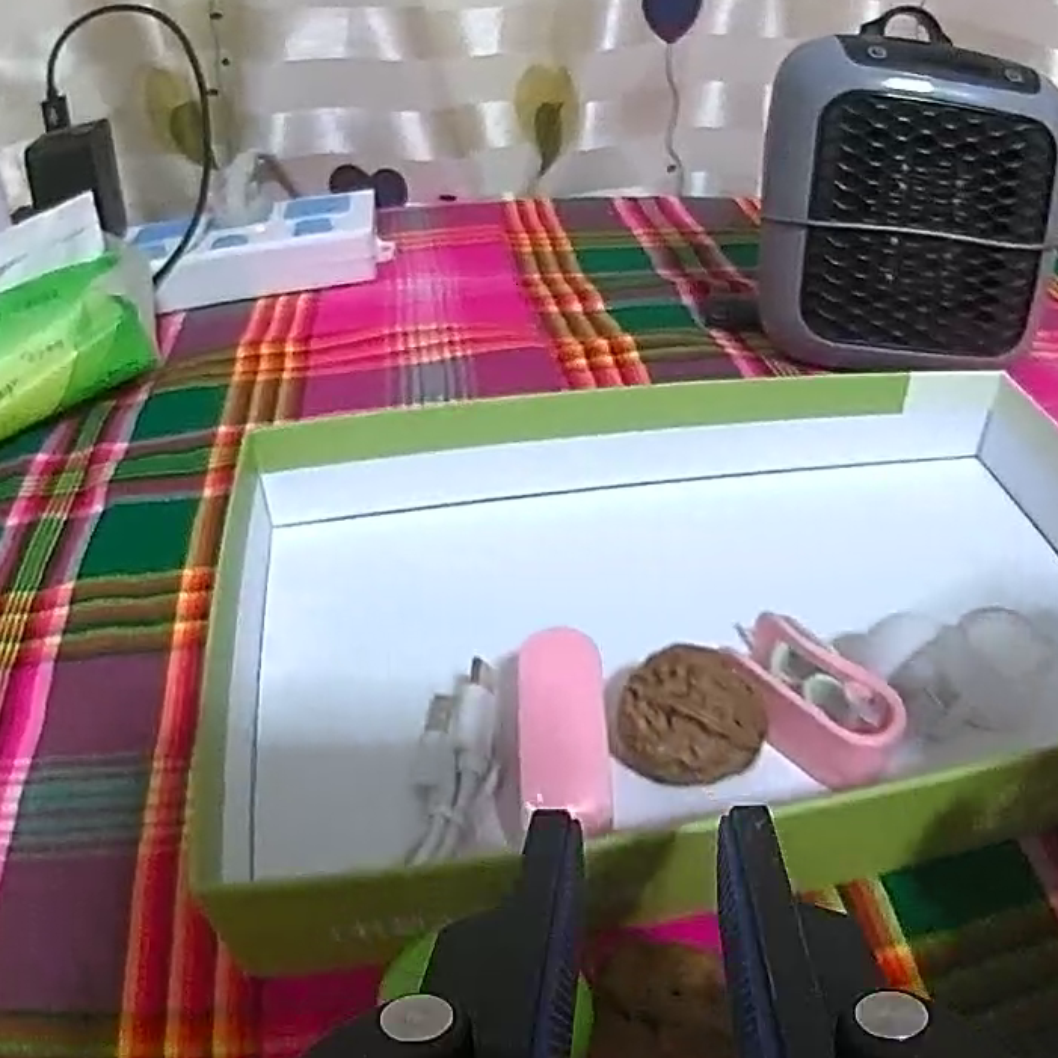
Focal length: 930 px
How long is the pink clip at column 842, row 756 from one end to the other in millimetres? Answer in a sentence. In real life, the pink clip at column 842, row 756 is about 39 millimetres long.
Which is at a greater distance from the camera, the white power strip at column 323, row 239 or the grey heater? Answer in a sentence. When the white power strip at column 323, row 239 and the grey heater are compared by camera distance, the farther is the white power strip.
10 millimetres: is the pink clip at column 842, row 756 wider than that? yes
